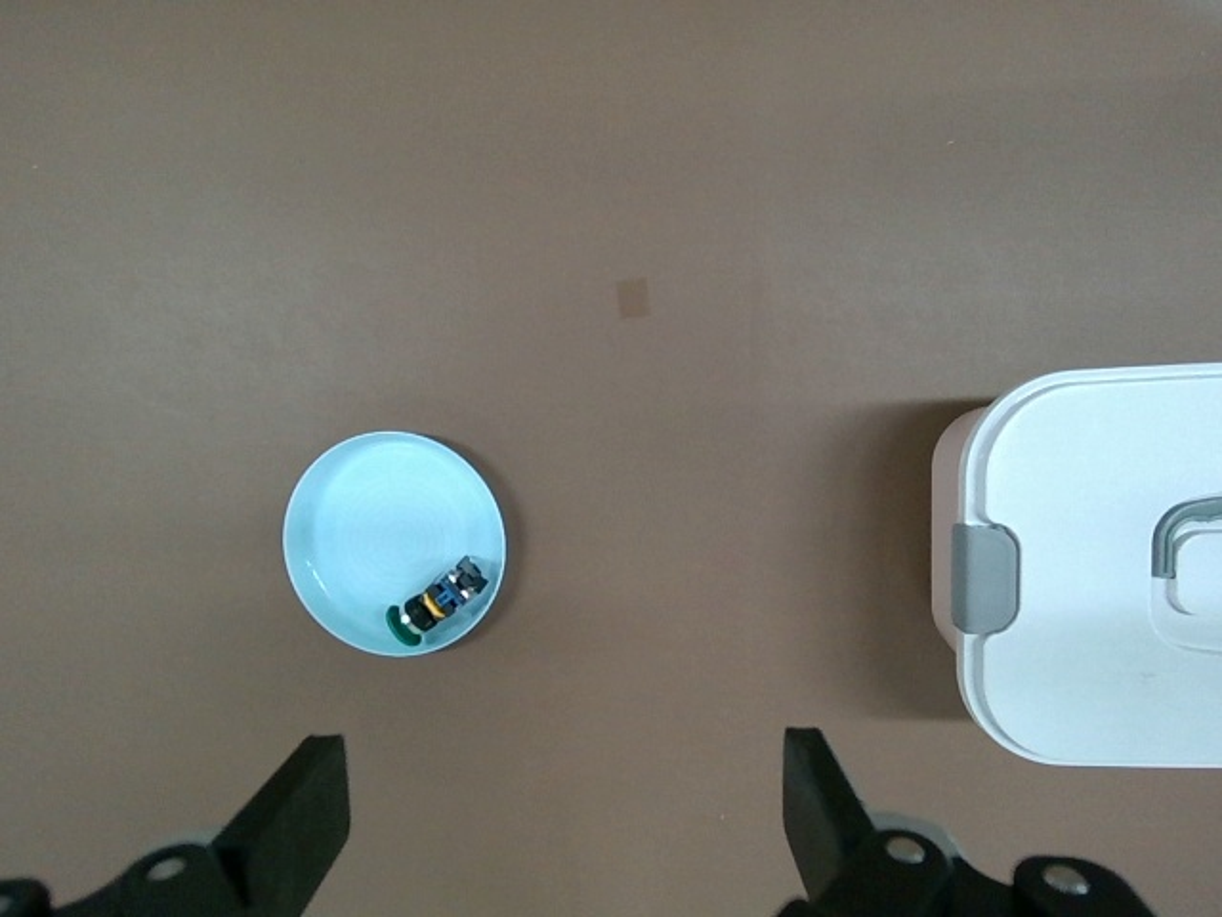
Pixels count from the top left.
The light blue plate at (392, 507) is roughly 7.2 inches across.
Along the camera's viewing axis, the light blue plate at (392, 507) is 24.1 inches out.
